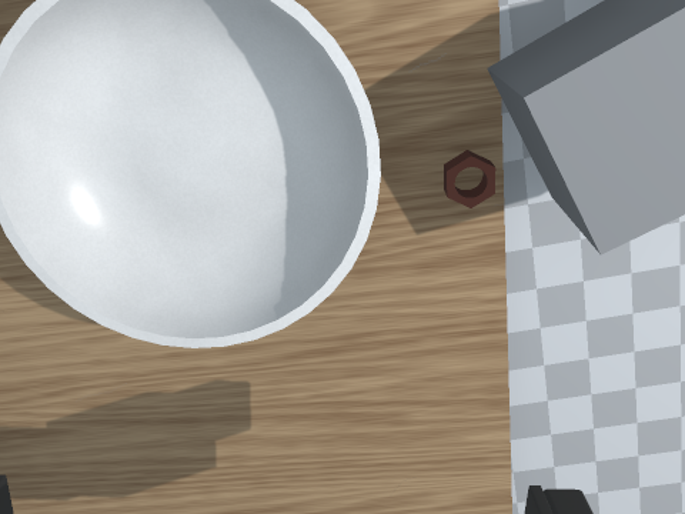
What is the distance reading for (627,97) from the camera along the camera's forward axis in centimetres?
14.2

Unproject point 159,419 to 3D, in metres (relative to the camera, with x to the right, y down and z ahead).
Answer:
(-0.062, 0.054, 0.226)

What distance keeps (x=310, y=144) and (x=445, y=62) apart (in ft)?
0.135

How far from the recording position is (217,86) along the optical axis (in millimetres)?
178

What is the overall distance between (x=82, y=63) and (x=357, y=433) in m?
0.141

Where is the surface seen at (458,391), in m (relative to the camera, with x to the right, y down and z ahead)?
(0.037, 0.043, 0.220)

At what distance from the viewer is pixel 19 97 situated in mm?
164

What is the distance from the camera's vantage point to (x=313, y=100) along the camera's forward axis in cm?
17.4

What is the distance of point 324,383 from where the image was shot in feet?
0.720

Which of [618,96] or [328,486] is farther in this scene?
[328,486]

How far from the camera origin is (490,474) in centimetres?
23.3

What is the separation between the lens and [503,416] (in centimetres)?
22.4

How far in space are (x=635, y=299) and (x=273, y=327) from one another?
0.110 metres

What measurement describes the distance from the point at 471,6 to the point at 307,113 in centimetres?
4.9

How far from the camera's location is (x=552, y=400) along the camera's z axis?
0.224 m

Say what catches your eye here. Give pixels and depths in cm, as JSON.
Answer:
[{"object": "bowl", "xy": [180, 162], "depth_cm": 18.6}, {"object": "nut", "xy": [475, 193], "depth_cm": 18.9}, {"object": "block", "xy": [637, 113], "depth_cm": 14.3}]
